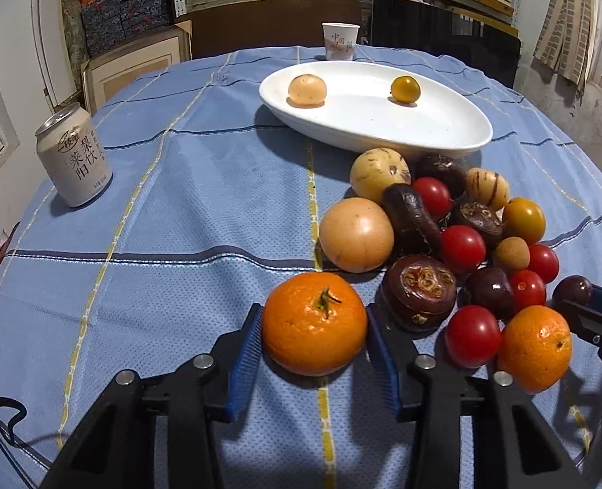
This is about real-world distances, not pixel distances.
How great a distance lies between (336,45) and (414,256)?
0.467 m

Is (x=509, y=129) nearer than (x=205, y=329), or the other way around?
(x=205, y=329)

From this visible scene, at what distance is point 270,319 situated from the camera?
0.348 feet

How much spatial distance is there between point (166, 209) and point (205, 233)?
2.02 inches

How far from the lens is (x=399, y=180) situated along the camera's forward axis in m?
0.160

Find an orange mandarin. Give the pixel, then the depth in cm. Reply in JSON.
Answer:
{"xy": [315, 323], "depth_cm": 9.8}

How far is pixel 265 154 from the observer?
0.226 m

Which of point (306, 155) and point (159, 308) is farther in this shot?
point (306, 155)

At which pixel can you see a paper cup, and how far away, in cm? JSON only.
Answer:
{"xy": [338, 42], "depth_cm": 39.8}

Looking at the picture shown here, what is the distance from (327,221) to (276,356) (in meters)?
0.076

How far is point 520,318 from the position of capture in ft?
0.318

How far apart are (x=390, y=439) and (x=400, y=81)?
0.345 m

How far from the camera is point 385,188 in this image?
15.7cm

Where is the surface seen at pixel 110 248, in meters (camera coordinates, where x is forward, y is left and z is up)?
(0.166, 0.144, -0.003)

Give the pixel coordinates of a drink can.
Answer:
(74, 161)

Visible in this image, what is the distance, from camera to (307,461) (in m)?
0.088

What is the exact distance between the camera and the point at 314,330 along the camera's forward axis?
0.097m

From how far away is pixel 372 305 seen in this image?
11.0 cm

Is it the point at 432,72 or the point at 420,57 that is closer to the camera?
the point at 432,72

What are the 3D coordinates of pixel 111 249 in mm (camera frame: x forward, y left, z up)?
(165, 141, -4)
